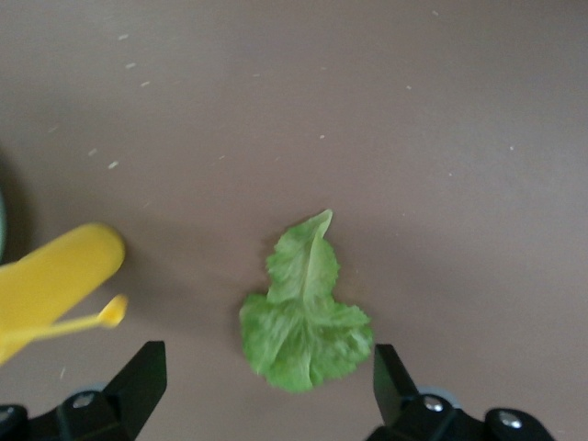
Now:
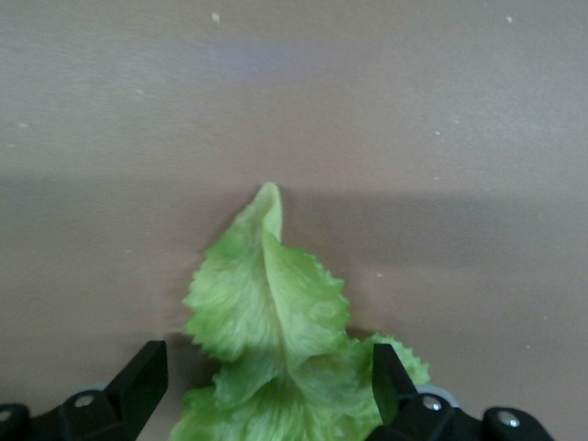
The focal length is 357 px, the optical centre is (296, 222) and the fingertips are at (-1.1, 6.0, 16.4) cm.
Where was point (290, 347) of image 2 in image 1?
[307, 285]
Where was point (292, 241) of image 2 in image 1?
[328, 238]
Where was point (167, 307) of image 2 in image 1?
[260, 247]
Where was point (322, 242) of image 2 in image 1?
[339, 243]
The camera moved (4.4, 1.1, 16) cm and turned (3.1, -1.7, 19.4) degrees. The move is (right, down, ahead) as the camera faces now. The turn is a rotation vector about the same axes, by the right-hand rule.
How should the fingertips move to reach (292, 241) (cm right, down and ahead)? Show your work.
In image 1: (328, 238)
Lens distortion: small
Corrected for the turn = (328, 238) rotated by (-3.1, 1.7, -19.4) degrees = (345, 244)
Shift in x = 345 − 292 = 53 px
Pixels from centre = 345 − 296 = 49 px
Depth = (focal length × move right − pixels from centre × move ahead) ÷ shift = (357 × 4.4 − 49 × 16) ÷ 53 = (1570.8 − 784) ÷ 53 = 786.8 ÷ 53 = 14.8 cm
Right of the camera = (x − centre x) × depth ÷ focal length = (292 − 296) × 14.8 ÷ 357 = -0.2 cm
Down from the camera = (y − centre y) × depth ÷ focal length = (241 − 222) × 14.8 ÷ 357 = 0.8 cm
Offset = (right, down, depth) − fingertips = (-0.2, 0.8, 14.8) − (-1.1, 6.0, 16.4) = (0.9, -5.2, -1.6) cm
If I closed now, would that point be between the fingertips? no
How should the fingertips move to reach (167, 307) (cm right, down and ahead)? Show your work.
In image 1: (260, 247)
Lens distortion: small
Corrected for the turn = (260, 247) rotated by (-3.1, 1.7, -19.4) degrees = (284, 275)
Shift in x = 284 − 167 = 117 px
Pixels from centre = 284 − 296 = -12 px
Depth = (focal length × move right − pixels from centre × move ahead) ÷ shift = (357 × 4.4 − (-12) × 16) ÷ 117 = (1570.8 − (-192)) ÷ 117 = 1762.8 ÷ 117 = 15.1 cm
Right of the camera = (x − centre x) × depth ÷ focal length = (167 − 296) × 15.1 ÷ 357 = -5.5 cm
Down from the camera = (y − centre y) × depth ÷ focal length = (307 − 222) × 15.1 ÷ 357 = 3.6 cm
Offset = (right, down, depth) − fingertips = (-5.5, 3.6, 15.1) − (-1.1, 6.0, 16.4) = (-4.4, -2.4, -1.3) cm
If I closed now, would that point be between the fingertips? no
